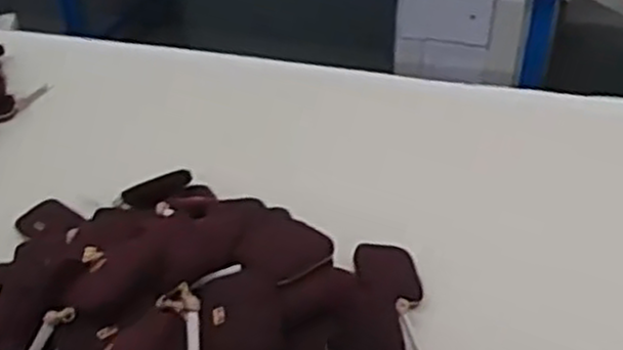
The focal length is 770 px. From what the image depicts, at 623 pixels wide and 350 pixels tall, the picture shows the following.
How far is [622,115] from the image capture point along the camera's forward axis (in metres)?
1.31

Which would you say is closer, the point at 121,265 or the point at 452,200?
the point at 121,265

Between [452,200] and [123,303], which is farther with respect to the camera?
[452,200]

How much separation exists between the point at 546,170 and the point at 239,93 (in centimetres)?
51.3

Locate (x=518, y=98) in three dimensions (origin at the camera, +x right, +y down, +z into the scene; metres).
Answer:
(0.348, -0.125, 1.362)

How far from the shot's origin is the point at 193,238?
89.1 centimetres

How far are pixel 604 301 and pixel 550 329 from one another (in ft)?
0.29

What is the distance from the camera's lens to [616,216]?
4.043ft

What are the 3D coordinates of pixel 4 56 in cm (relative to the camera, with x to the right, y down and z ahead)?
(-67.4, -25.8, 168.0)

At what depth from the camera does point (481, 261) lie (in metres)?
1.25

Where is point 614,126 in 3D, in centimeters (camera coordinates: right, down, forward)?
(48.7, -7.4, 131.1)

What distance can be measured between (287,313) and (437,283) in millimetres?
470

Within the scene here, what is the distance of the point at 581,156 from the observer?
51.03 inches

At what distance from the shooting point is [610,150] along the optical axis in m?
1.29

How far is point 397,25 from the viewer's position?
2854mm

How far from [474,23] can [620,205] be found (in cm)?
163.3

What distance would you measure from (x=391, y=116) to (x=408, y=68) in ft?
5.31

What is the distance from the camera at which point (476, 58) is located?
2820 mm

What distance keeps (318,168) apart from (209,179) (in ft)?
0.58

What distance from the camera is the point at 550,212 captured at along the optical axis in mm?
1260
